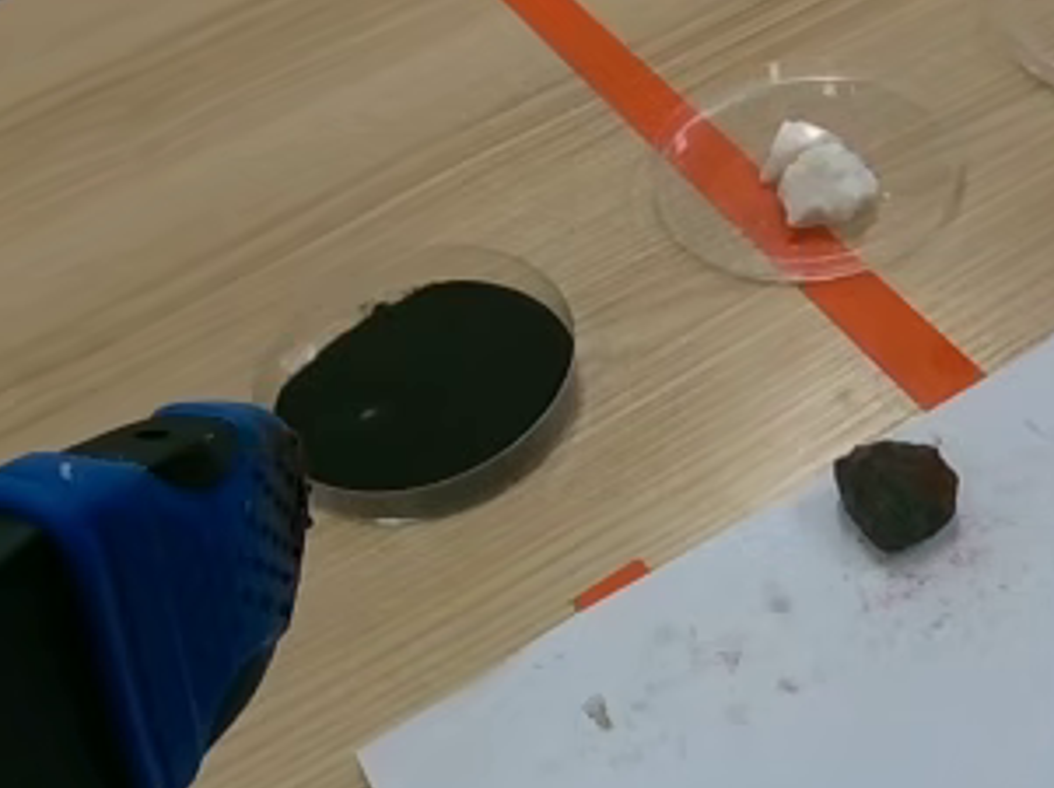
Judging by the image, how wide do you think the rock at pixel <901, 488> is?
approx. 2.5 centimeters
